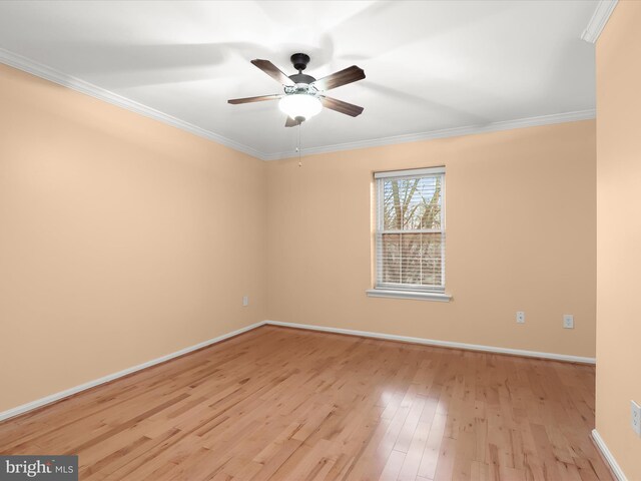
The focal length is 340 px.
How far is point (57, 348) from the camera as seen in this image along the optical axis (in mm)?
2688

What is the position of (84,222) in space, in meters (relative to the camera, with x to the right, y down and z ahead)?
(-1.97, -0.15, 2.86)

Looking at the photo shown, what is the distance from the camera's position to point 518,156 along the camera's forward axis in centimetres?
371

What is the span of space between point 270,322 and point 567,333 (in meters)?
3.62

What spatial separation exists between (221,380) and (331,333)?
6.05ft

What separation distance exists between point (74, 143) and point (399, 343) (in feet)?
12.7

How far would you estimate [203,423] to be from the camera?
236 cm

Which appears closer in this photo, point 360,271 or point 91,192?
point 91,192

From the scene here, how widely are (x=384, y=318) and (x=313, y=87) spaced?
295cm

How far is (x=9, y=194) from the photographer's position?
2414mm

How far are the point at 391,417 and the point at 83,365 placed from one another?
2513 millimetres

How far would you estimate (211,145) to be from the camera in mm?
4160

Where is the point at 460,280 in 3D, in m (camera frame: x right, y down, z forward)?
(1.61, 0.46, 3.97)

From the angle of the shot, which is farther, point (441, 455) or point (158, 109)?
point (158, 109)

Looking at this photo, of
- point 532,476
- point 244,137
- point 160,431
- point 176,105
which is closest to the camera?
point 532,476

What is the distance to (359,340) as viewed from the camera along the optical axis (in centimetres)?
432

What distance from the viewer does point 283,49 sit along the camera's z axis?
2.35 m

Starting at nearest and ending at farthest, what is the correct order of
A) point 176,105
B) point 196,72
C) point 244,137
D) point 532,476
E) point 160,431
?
1. point 532,476
2. point 160,431
3. point 196,72
4. point 176,105
5. point 244,137

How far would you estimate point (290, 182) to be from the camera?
4965mm

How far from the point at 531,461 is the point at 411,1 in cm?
265

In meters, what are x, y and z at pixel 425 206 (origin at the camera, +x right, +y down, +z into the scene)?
(1.30, -0.42, 4.27)

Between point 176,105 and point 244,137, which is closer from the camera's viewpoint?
point 176,105

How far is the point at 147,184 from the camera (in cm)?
340
